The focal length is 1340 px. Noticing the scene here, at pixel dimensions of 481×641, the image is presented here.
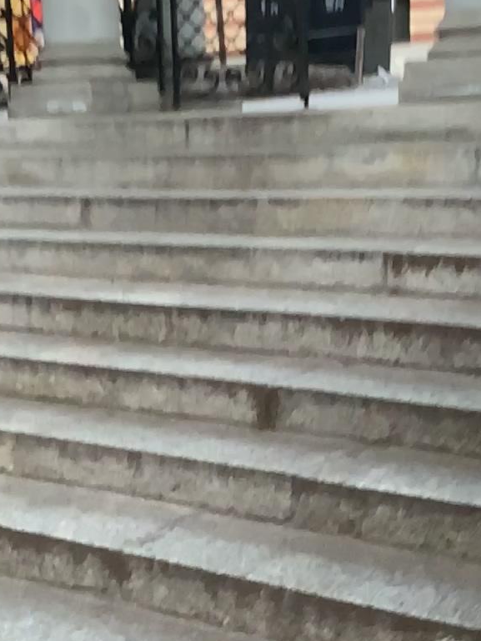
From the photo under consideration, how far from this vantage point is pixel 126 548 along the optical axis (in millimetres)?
3184

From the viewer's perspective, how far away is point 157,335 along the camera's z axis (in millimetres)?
4084

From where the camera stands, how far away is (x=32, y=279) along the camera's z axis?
15.2 feet

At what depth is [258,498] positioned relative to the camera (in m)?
3.30

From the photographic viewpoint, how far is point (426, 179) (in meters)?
4.64

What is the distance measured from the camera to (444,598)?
2.77 meters

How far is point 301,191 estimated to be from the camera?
4772 millimetres

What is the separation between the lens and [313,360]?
3.72m

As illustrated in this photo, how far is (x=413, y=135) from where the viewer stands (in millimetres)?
5043
